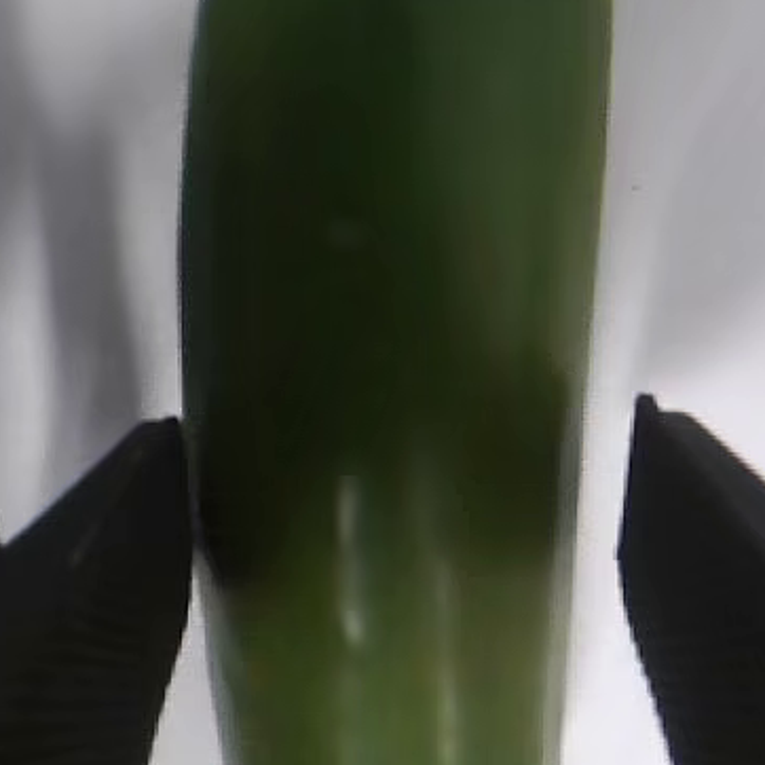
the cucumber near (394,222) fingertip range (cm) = 3.6
